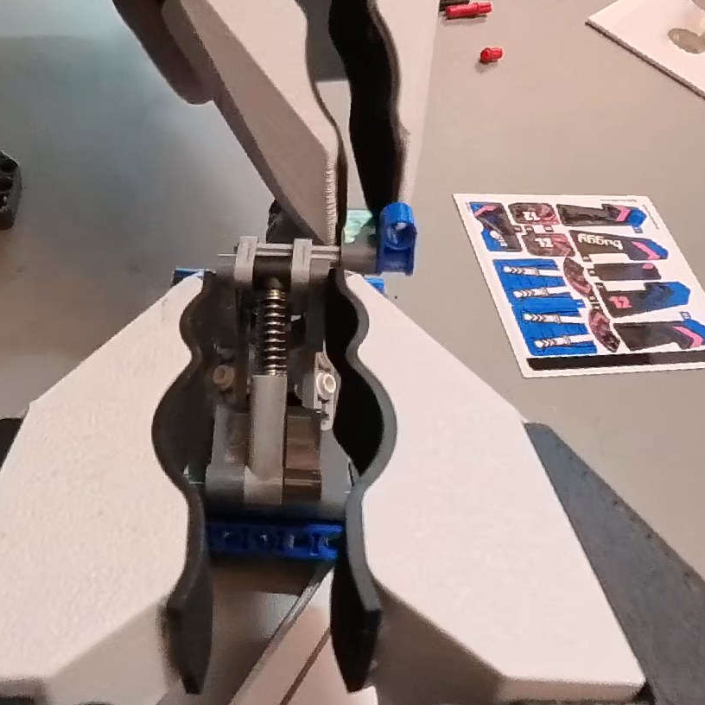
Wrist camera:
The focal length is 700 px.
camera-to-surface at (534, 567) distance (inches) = 3.0
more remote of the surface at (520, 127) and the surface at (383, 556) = surface at (520, 127)
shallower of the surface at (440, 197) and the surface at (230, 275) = surface at (230, 275)
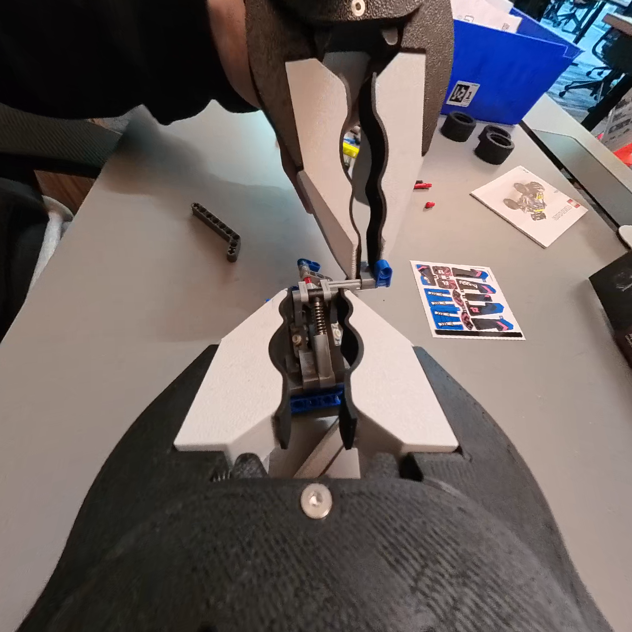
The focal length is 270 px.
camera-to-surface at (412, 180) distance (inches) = 5.3
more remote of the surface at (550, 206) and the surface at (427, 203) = surface at (550, 206)
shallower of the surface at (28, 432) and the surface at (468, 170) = surface at (28, 432)
